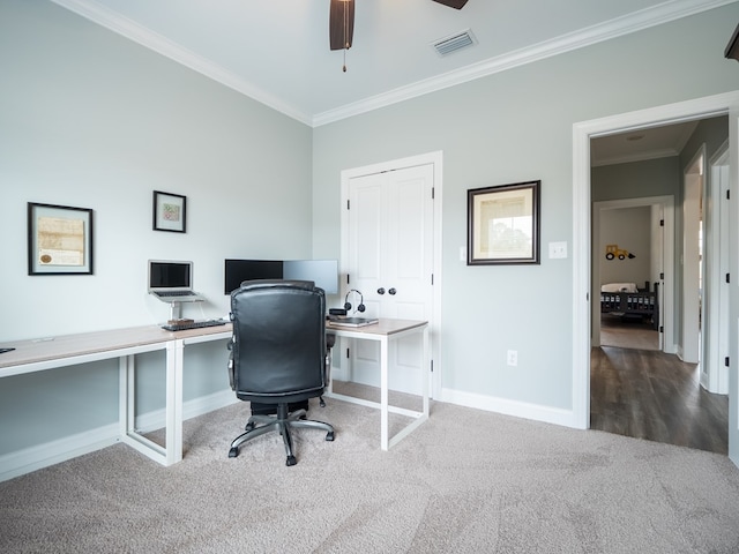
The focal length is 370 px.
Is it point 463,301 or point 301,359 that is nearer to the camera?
point 301,359

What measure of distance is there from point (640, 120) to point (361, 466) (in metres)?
2.82

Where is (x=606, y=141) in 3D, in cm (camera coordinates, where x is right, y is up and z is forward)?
(293, 168, 454)

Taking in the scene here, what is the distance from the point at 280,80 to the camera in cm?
323

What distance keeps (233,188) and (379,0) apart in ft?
5.98

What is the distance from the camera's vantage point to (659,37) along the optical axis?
238 centimetres

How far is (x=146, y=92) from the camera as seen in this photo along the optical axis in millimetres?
2604

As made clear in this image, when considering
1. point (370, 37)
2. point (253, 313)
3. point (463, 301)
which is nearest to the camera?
point (253, 313)

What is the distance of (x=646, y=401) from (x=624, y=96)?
2.49m

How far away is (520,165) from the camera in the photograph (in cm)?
286

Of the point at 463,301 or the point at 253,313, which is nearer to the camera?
the point at 253,313

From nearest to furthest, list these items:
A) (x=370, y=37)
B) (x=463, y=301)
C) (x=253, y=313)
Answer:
(x=253, y=313) → (x=370, y=37) → (x=463, y=301)

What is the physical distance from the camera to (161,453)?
2203 mm

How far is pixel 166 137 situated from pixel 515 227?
2.73 meters

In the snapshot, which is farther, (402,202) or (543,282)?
(402,202)

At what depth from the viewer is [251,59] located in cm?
292

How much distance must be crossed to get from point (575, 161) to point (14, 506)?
3.80 m

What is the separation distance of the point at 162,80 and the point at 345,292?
7.73 feet

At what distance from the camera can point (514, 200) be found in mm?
2879

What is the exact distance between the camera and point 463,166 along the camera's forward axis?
10.2ft

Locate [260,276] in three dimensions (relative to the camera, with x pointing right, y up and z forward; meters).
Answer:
(-0.95, 0.01, 3.18)

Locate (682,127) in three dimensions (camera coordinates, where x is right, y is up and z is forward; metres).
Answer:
(3.50, 1.67, 4.10)

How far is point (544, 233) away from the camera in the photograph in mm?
2750
